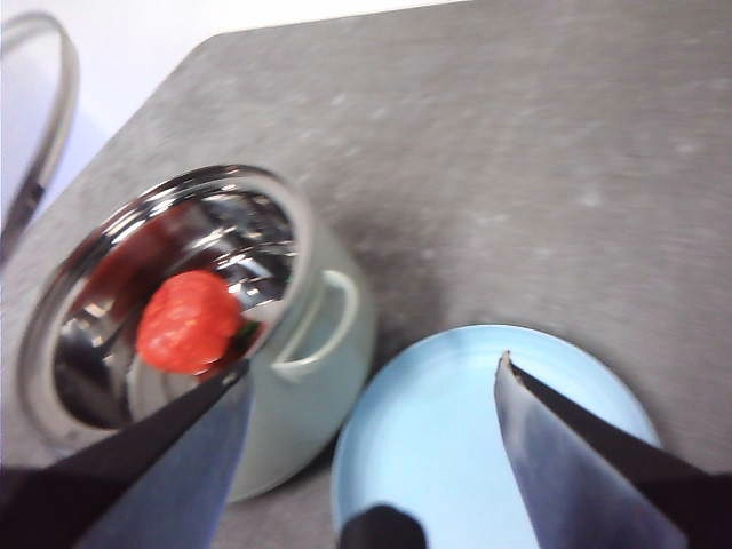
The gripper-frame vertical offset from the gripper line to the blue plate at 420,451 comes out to 175 mm down.
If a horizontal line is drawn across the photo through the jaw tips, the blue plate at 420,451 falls below it.
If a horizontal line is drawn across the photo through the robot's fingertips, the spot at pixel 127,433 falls below it.
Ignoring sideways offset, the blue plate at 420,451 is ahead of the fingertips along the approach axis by 176 mm.
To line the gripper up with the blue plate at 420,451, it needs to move 32 mm right.
